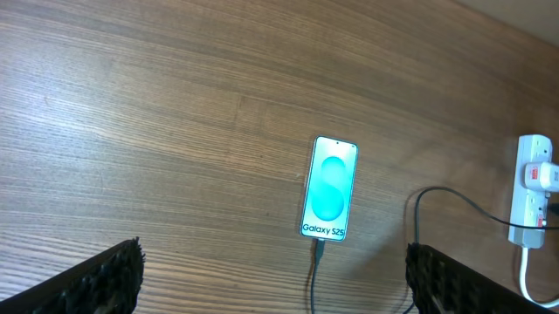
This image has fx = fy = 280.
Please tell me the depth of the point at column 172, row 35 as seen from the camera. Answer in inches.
It's roughly 14.8 inches from the lens.
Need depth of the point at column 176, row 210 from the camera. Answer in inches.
Somewhere near 14.2 inches.
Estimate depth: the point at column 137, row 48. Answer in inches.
Maybe 14.3 inches.
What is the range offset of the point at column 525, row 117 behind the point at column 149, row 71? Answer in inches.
Around 7.4 inches deeper.
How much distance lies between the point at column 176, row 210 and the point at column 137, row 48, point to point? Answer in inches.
~8.5 inches
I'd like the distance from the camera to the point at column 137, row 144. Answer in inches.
The point at column 137, row 144 sits about 13.9 inches away.
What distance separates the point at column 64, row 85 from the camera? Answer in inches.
Roughly 13.2 inches from the viewpoint.
